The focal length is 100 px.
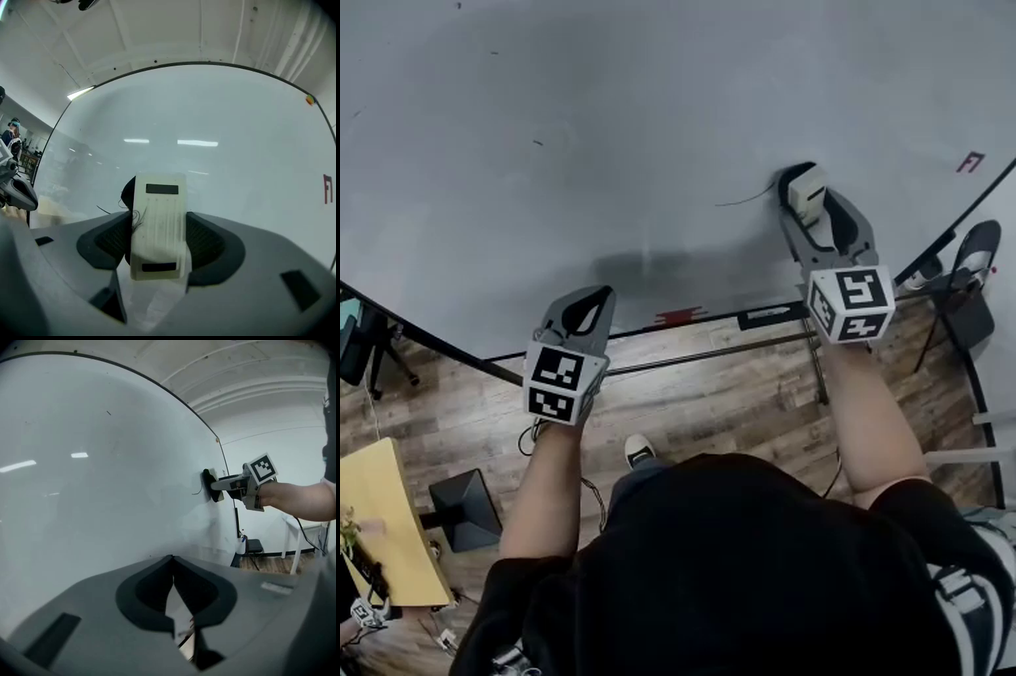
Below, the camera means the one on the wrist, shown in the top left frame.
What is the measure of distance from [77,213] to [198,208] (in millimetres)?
237

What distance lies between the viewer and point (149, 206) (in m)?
0.09

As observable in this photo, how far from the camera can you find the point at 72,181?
17.8 centimetres

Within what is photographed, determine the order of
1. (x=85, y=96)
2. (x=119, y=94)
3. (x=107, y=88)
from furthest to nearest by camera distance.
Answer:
(x=85, y=96)
(x=107, y=88)
(x=119, y=94)

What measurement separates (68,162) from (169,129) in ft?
0.97

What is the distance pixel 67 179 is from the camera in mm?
184

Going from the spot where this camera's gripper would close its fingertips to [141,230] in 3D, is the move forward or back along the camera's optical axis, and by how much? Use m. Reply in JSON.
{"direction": "back", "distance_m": 0.025}

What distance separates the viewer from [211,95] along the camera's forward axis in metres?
0.17

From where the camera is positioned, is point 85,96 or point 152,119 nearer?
point 152,119

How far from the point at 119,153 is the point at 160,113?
0.11m

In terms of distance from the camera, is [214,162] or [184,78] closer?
[214,162]

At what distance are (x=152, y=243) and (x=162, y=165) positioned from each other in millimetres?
101

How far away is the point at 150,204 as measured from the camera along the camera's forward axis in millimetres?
88

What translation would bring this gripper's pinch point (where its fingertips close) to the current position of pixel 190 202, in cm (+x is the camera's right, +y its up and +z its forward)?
(4.8, 0.5, 1.8)

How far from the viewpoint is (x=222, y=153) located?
5.29 inches

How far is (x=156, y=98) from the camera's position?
195 millimetres

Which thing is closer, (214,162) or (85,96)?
(214,162)

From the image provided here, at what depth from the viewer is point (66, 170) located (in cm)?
19.5

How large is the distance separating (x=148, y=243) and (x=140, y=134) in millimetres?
166

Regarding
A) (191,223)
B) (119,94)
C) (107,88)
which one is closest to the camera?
(191,223)

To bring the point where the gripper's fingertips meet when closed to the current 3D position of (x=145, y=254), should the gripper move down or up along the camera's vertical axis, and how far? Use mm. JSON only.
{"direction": "down", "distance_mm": 31}

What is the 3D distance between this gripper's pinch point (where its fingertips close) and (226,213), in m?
0.09

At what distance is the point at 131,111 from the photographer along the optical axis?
19.8 centimetres

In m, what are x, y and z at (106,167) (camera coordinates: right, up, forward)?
(-0.115, 0.000, 0.166)

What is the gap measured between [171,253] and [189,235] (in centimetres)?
2.4

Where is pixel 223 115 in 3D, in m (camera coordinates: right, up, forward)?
(0.099, 0.091, 0.152)

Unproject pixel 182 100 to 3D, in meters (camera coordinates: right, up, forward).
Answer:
(0.031, 0.136, 0.178)
